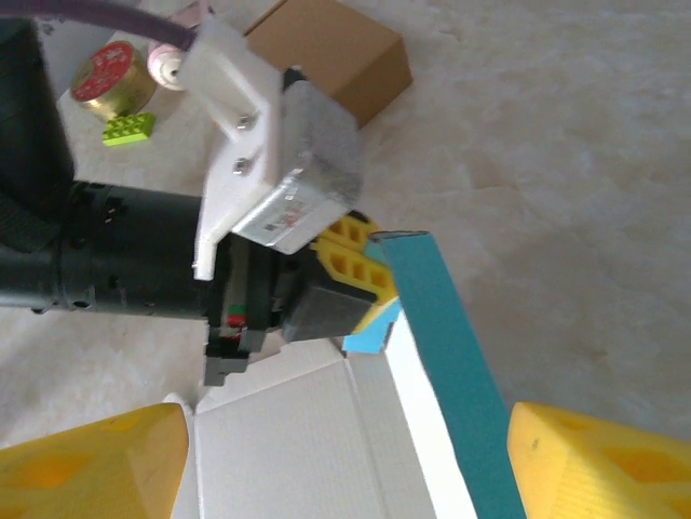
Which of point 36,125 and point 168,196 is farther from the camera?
point 168,196

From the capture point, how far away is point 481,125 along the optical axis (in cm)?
34.6

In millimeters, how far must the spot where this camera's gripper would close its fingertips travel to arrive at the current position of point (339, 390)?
210

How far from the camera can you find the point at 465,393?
0.510 feet

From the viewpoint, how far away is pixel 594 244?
0.280 m

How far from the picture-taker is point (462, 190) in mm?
328

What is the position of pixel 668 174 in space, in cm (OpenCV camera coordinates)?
(21.7, -6.0, 28.1)

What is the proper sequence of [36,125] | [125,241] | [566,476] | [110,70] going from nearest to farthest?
[566,476] → [36,125] → [125,241] → [110,70]

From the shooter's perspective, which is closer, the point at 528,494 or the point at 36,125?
the point at 528,494

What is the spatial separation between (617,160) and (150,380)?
397mm

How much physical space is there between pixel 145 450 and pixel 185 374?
0.290 metres

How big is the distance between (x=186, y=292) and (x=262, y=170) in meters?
0.079

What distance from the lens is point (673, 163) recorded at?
0.930ft

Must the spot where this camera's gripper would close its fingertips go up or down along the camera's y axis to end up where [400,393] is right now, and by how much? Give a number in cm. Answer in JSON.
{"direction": "down", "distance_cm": 5.0}

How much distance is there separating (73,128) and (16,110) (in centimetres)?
53.2

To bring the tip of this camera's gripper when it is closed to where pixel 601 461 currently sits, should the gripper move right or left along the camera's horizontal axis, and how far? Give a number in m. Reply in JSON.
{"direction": "right", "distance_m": 0.040}

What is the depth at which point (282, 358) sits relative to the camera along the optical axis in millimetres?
321

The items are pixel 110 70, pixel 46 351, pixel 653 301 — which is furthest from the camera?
pixel 110 70

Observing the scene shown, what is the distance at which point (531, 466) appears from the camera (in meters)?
0.084

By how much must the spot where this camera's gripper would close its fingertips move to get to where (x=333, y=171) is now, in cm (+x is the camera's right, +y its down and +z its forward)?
(-0.4, -6.2, 2.8)

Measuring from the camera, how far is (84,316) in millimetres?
407

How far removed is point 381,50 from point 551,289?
0.230 m

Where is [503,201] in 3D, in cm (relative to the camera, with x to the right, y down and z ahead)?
(11.7, -4.6, 31.3)

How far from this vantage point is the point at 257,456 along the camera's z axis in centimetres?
29.6

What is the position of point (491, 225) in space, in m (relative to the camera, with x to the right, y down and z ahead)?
(0.106, -0.028, 0.309)

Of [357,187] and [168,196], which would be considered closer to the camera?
[357,187]

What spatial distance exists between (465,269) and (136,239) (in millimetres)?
216
